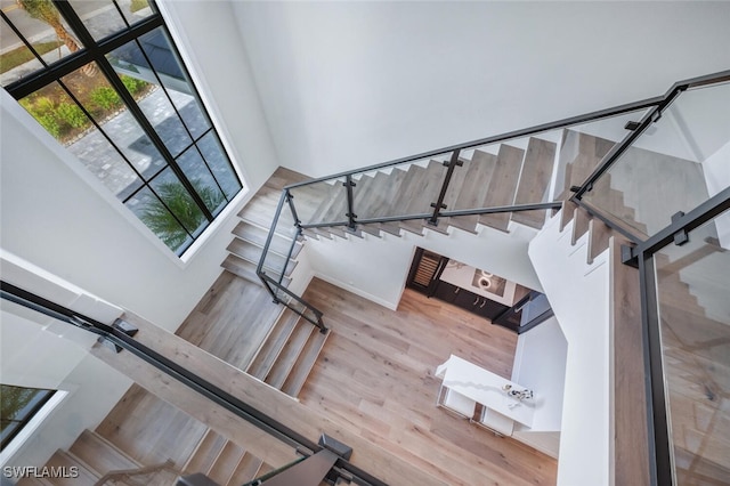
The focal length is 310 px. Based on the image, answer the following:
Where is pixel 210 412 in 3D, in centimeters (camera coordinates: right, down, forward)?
(-60, 66, 122)

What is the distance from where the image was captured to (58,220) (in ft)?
7.62

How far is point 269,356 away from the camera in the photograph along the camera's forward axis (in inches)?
153

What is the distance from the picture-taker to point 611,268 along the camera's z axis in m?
1.68

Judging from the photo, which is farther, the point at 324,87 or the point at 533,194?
the point at 324,87

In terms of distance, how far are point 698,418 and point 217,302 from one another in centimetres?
434

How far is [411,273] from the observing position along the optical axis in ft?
16.0

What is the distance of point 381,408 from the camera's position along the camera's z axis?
396cm

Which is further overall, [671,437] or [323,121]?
[323,121]

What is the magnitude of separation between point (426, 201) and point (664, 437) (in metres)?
2.48

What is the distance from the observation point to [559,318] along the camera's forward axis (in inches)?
88.7

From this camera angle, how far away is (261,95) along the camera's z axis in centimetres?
418

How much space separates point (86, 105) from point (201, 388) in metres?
2.63

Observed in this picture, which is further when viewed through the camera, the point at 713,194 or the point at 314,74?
the point at 314,74

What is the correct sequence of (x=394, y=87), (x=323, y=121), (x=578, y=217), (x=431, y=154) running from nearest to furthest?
(x=578, y=217), (x=431, y=154), (x=394, y=87), (x=323, y=121)

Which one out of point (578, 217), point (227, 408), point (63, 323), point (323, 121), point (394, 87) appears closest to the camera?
point (227, 408)

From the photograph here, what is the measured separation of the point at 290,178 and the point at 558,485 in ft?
15.0

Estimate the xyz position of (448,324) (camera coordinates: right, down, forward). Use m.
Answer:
(1.27, 1.23, 4.74)

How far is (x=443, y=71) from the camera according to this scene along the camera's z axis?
3.14 meters

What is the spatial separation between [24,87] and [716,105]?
4.20 m

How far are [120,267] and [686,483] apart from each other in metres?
3.89

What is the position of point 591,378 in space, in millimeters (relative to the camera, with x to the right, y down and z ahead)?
(1189, 710, 1650)

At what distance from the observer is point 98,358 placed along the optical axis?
4.76 feet
